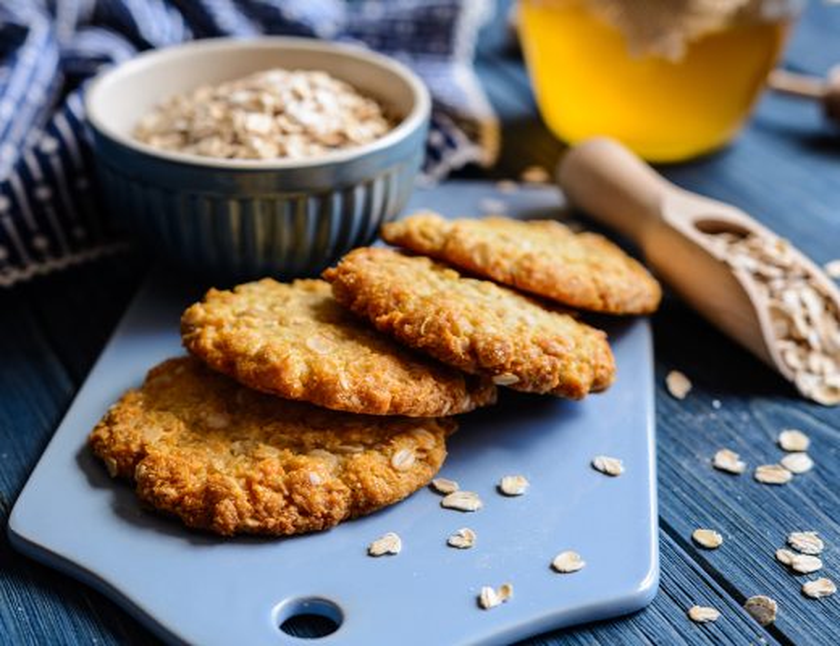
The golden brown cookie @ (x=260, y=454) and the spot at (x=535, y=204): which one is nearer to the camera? the golden brown cookie @ (x=260, y=454)
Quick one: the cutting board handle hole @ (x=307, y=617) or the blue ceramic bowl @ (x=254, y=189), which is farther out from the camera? the blue ceramic bowl
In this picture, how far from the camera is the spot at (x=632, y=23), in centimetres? approx. 49.7 centimetres
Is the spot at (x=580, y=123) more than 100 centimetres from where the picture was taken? no
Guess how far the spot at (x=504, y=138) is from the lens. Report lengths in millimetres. approx. 567 millimetres
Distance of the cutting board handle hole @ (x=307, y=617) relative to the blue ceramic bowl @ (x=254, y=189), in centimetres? approx. 12.4 centimetres
